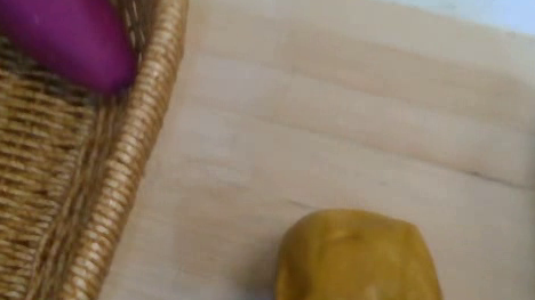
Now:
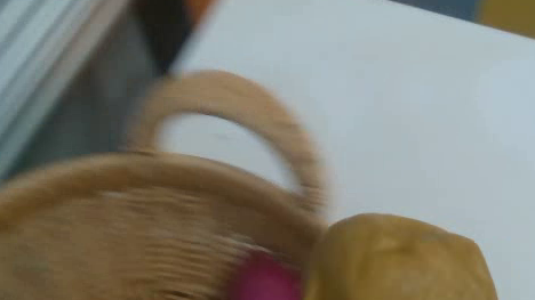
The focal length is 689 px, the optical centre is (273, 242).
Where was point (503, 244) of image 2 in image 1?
out of view
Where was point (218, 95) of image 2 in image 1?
out of view
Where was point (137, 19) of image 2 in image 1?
out of view
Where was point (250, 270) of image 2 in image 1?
out of view
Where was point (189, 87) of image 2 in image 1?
out of view
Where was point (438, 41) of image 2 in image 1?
out of view
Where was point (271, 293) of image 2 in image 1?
out of view
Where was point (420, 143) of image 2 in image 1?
out of view
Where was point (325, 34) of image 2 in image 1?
out of view
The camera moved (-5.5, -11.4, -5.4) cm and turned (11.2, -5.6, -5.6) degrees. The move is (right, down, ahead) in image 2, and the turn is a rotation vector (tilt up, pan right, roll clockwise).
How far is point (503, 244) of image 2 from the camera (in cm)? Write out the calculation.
Same point in image 1: out of view, so can't triangulate
Estimated depth ~ 40.7 cm
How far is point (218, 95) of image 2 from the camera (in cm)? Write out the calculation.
Same point in image 1: out of view, so can't triangulate
Estimated depth ~ 36.3 cm
